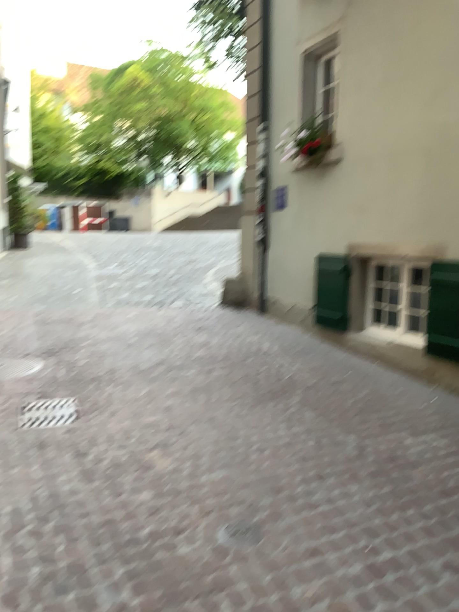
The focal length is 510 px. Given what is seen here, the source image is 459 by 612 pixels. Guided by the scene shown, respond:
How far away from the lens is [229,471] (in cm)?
298

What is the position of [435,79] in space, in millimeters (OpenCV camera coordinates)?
(1697, -1869, 4254)

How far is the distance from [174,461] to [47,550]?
0.97m

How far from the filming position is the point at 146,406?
12.9 ft

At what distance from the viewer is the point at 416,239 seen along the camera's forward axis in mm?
4633

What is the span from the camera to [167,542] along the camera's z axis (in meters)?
2.32

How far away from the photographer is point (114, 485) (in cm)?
279

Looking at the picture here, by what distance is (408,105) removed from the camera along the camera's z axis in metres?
4.53

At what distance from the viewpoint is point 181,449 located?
128 inches

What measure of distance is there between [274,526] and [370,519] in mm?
482

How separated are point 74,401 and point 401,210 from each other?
331 cm

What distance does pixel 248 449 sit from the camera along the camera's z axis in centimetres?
326

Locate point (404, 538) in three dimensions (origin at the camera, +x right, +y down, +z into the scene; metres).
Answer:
(0.81, 1.09, 2.39)

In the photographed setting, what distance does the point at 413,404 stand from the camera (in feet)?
13.2

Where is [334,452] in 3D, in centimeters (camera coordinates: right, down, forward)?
(66, 93, 325)

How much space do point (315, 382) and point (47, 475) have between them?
246 centimetres

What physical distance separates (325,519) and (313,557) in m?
0.30
